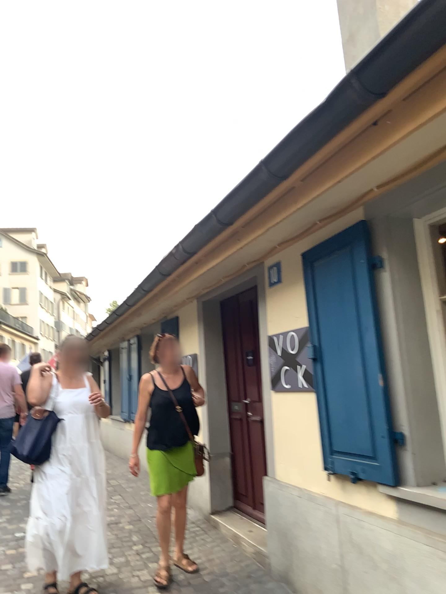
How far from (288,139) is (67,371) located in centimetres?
210

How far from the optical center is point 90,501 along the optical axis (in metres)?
3.26

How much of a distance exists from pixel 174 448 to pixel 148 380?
530mm

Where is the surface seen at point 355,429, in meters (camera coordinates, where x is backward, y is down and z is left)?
(-2.44, 0.66, -0.65)

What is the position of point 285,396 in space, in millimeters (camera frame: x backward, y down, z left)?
(-3182, 651, -396)

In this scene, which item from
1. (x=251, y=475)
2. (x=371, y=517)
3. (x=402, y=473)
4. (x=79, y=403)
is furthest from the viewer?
(x=251, y=475)

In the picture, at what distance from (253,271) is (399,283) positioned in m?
1.64

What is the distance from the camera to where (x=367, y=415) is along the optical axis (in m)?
2.36

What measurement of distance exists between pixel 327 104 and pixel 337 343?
1.23m

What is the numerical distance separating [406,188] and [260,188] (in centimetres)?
71

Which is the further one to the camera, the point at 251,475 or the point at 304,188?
the point at 251,475

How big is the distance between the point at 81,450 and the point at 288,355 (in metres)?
1.48

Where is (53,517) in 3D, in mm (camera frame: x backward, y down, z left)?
(-3078, 1378, 1056)

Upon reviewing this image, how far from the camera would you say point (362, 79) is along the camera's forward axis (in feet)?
5.65

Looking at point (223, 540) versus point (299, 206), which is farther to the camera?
point (223, 540)

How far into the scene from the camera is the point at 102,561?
3.38 meters

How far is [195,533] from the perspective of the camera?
13.7 feet

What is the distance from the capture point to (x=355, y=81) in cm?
175

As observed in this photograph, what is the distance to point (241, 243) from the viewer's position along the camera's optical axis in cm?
319

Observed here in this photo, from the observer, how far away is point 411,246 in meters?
2.38

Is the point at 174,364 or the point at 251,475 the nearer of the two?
the point at 174,364

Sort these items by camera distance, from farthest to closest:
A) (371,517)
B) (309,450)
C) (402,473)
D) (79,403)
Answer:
(79,403) → (309,450) → (371,517) → (402,473)

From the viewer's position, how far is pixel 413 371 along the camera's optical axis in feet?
7.43
